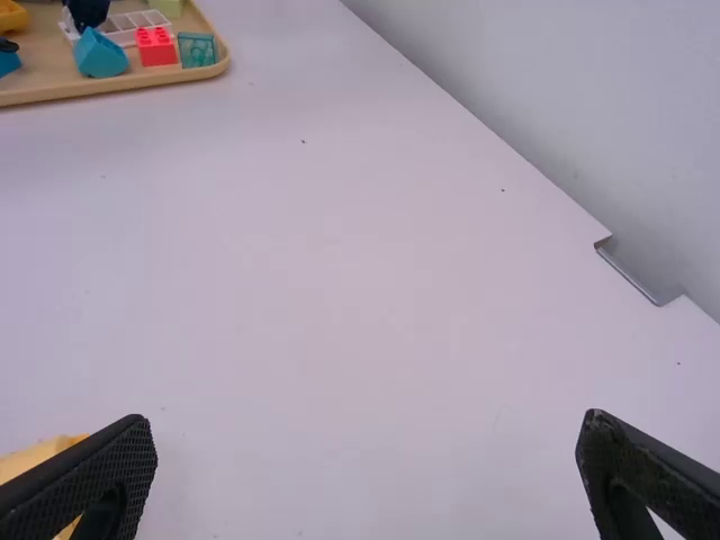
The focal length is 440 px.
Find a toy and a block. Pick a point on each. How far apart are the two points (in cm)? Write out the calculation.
Toy: at (198, 53), depth ≈ 41.6 cm
Block: at (101, 59), depth ≈ 38.5 cm
Difference in the image plane ≈ 7.7 cm
Depth difference = 41.6 − 38.5 = 3.1 cm
Total distance = √(difference in the image plane² + depth difference²) = √(7.7² + 3.1²) = 8.3 cm
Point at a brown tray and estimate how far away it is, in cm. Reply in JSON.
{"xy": [48, 75], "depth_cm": 38.9}
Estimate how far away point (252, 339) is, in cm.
25.4
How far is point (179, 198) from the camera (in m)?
0.318
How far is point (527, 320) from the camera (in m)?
0.288
